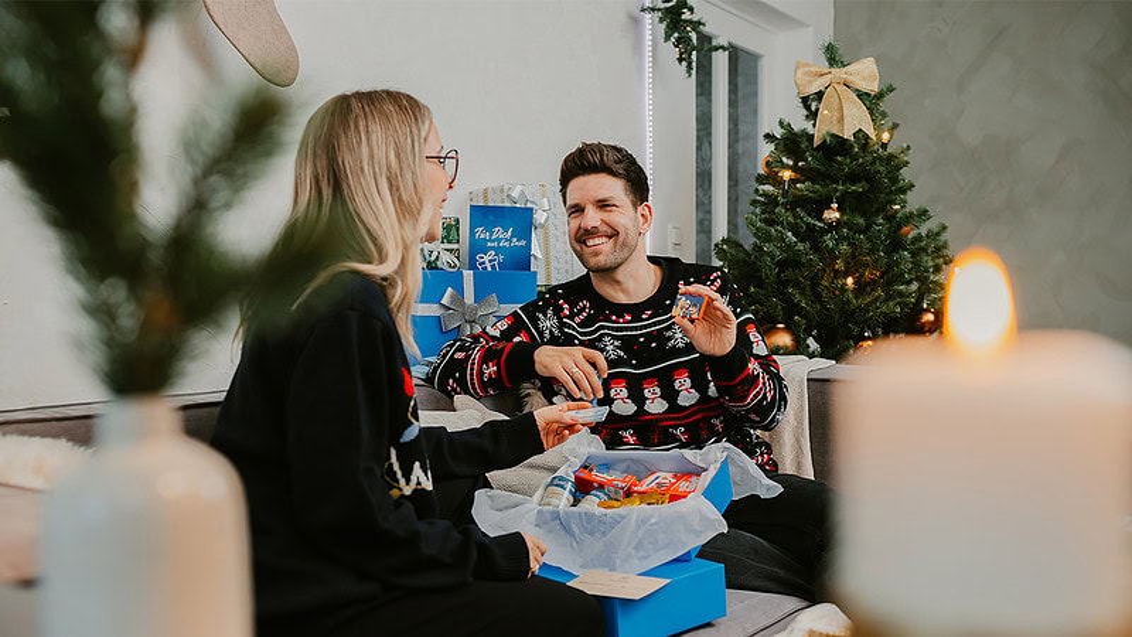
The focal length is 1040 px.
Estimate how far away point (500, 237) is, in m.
2.59
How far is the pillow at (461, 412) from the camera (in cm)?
192.7
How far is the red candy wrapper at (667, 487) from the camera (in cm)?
172.4
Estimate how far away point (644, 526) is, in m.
1.86
